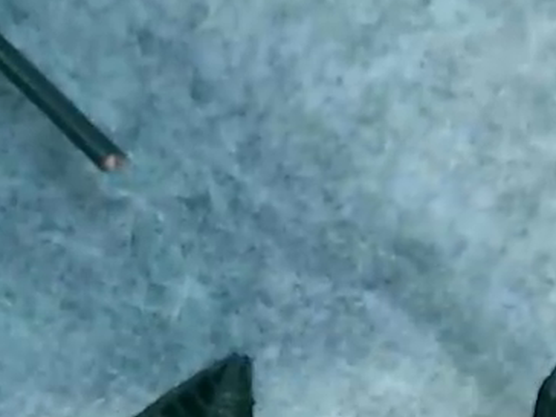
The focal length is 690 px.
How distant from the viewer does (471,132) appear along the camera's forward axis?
11.9 centimetres

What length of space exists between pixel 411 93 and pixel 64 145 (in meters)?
0.06

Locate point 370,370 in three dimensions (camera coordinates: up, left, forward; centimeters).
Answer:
(-2.9, -1.7, 12.2)

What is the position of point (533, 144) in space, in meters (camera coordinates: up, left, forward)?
(0.011, -0.045, 0.120)

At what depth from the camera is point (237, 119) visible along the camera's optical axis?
117 millimetres

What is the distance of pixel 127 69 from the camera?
0.12m

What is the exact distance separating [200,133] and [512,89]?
0.178 ft

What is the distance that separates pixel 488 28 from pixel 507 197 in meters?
0.03

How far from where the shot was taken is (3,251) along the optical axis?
11.7 centimetres

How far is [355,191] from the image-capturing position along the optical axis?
0.12m

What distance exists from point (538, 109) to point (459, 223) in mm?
24

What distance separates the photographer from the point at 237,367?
11.7cm

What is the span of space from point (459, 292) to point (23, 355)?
0.250 ft

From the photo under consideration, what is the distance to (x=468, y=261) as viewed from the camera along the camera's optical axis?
121mm

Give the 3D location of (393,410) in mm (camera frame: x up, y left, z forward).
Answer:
(-37, -21, 123)

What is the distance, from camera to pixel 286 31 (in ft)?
0.38

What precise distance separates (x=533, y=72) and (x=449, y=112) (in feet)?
0.05

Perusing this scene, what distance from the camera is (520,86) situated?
0.391 ft
